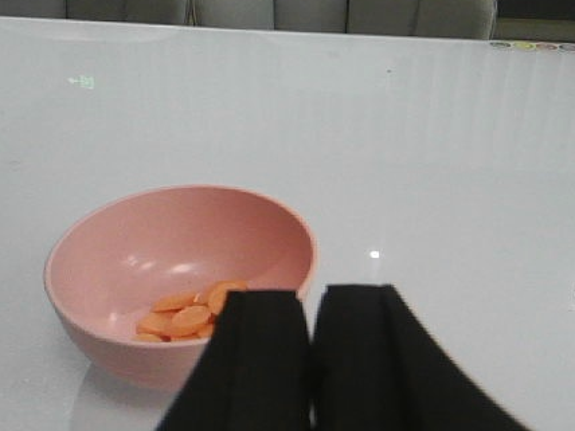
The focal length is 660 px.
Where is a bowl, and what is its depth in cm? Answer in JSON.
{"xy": [157, 243], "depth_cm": 38.8}
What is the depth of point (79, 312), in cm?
33.3
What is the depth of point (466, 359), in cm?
34.4
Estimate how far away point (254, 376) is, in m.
0.091
